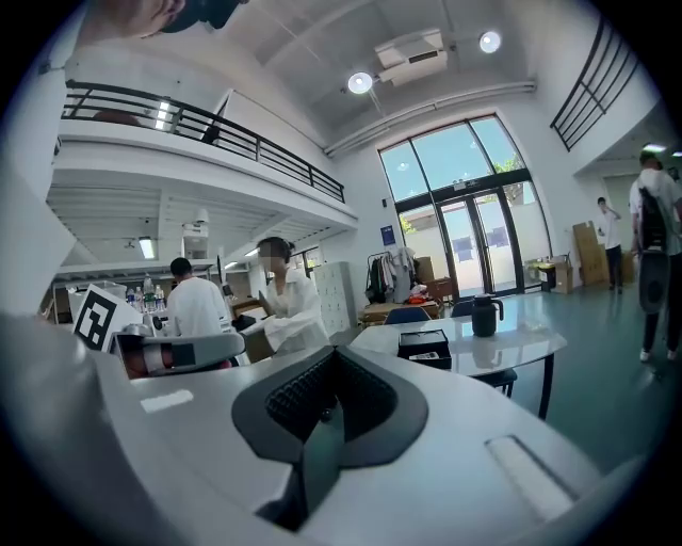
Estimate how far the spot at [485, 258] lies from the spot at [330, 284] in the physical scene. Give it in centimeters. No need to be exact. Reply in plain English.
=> The Euclidean distance from the spot at [330, 284] to the spot at [485, 258] measures 362 cm.
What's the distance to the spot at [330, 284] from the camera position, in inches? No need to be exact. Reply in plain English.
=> In this image, the depth of the spot at [330, 284] is roughly 157 in.
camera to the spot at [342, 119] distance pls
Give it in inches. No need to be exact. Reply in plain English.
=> Seen from the camera, the spot at [342, 119] lies at a depth of 142 in.
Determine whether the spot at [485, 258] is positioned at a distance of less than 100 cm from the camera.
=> Nope.
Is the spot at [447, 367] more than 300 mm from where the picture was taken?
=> Yep.
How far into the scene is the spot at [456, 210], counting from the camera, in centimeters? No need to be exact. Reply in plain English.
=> In camera coordinates, the spot at [456, 210] has a depth of 305 cm.
